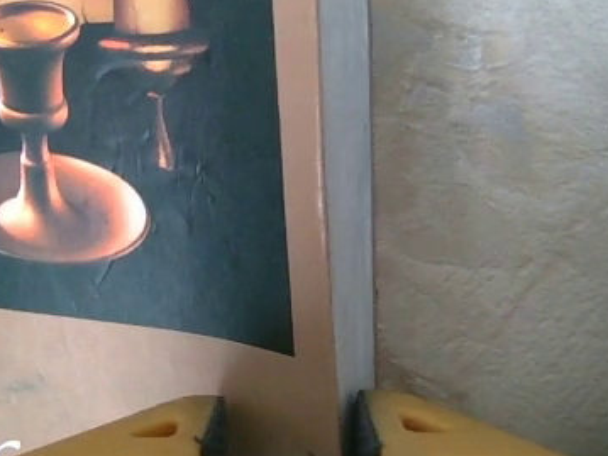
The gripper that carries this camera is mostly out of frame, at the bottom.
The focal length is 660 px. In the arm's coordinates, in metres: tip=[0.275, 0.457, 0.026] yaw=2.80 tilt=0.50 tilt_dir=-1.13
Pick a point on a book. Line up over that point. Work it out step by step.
Book: pixel (60, 38)
Spot straight below the gripper: (301, 436)
Offset right in the image ~ -0.027 m
Offset up in the image ~ 0.055 m
Image right, in the arm's axes = (cos(yaw), sin(yaw)) = (cos(2.80), sin(2.80)) = (-0.942, 0.335)
Image up, in the arm's axes = (-sin(yaw), cos(yaw)) = (-0.335, -0.942)
Move = offset right * image right + offset up * image up = -0.027 * (-0.942, 0.335) + 0.055 * (-0.335, -0.942) = (0.007, -0.061) m
Goal = tip + move = (0.275, 0.457) + (0.007, -0.061) = (0.282, 0.396) m
Distance to move = sqrt(0.007**2 + (-0.061)**2) = 0.061 m
Lined up already (within 0.02 m)? 0.061 >= 0.02, so no
